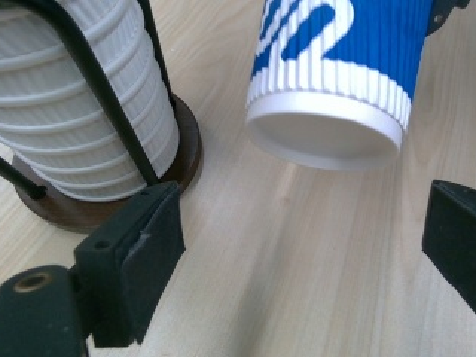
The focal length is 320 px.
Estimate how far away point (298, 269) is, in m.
0.172
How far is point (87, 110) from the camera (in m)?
0.121
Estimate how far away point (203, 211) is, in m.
0.186
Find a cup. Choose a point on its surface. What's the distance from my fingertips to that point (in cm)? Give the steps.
Where the fingertips would meet: pixel (302, 197), depth: about 11.2 cm
Cup: pixel (341, 46), depth: about 9.3 cm
Forward = object depth - fingertip depth = 9.3 - 11.2 = -1.9 cm
Right of the fingertips: about 1.0 cm
Down from the fingertips: about -4.5 cm
Total distance = sqrt(forward^2 + right^2 + down^2) = sqrt((-1.9)^2 + 1.0^2 + (-4.5)^2) = 5.0 cm
